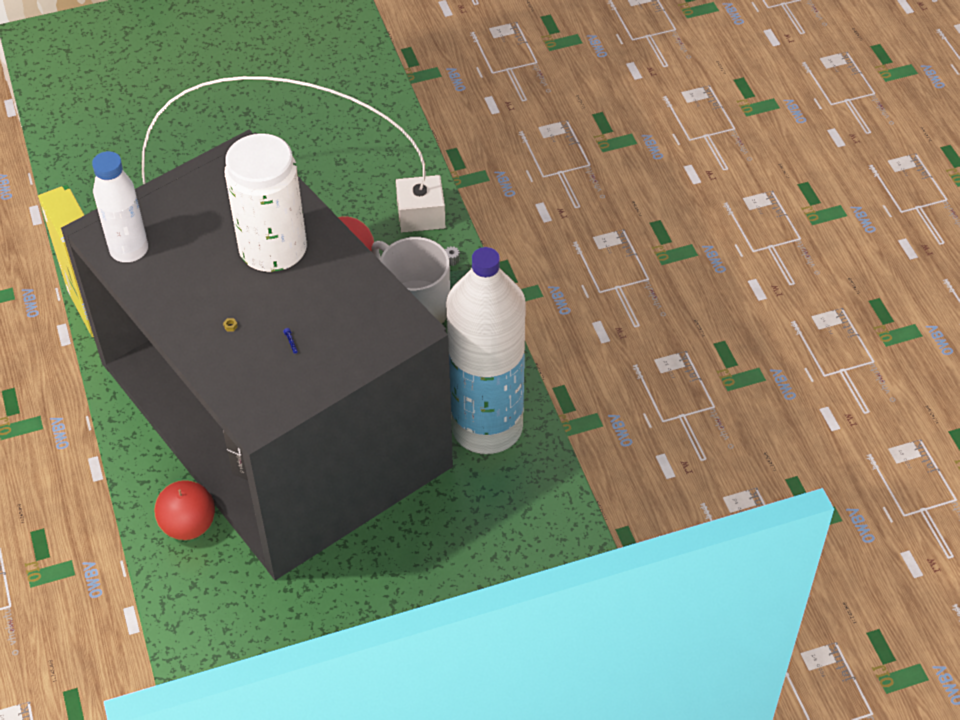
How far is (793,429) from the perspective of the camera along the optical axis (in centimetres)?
312.8

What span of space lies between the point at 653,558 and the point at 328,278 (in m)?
0.72

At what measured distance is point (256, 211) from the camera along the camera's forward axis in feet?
5.97

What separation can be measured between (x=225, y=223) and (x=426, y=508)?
407 millimetres

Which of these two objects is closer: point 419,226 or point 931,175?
point 419,226

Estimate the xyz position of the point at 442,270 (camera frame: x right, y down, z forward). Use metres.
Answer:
(-0.048, -0.114, 2.182)

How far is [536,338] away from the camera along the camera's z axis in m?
3.26

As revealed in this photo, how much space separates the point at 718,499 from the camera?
3038mm

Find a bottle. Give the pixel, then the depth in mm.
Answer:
[486, 356], 1911 mm

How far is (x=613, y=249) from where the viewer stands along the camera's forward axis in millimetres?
3396

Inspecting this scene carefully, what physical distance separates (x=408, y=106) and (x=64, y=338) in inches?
44.79

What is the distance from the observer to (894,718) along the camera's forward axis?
2.78 meters

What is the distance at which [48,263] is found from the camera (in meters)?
3.38

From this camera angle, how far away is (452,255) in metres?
2.23

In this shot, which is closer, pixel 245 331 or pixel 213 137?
pixel 245 331

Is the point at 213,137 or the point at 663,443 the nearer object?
the point at 213,137

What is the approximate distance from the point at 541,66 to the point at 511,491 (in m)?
1.86

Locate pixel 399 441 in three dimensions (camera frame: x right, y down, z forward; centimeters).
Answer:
(-9.1, 9.2, 193.3)
